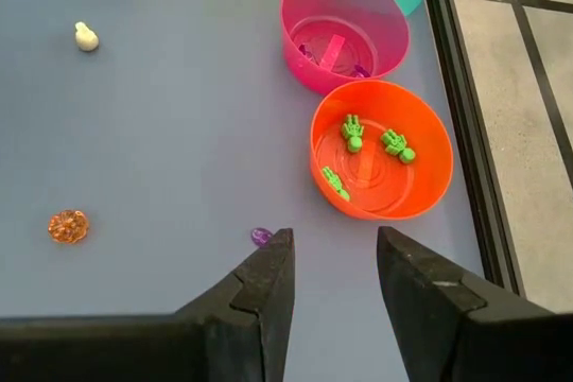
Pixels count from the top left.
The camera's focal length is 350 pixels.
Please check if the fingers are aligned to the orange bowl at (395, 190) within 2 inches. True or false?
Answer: False.
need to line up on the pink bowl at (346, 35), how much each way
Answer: 1.4 inches right / 3.1 inches up.
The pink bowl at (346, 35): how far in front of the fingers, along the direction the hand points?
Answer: 11.2 inches.
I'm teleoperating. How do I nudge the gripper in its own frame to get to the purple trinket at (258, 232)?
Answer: 1.7 inches left / 2.7 inches down / 5.6 inches forward.
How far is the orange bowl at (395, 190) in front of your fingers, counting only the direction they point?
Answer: 7.4 inches.
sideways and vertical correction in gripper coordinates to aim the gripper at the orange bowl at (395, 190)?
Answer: 2.8 inches right / 2.0 inches down.
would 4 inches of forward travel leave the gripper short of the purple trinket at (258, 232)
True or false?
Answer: True.
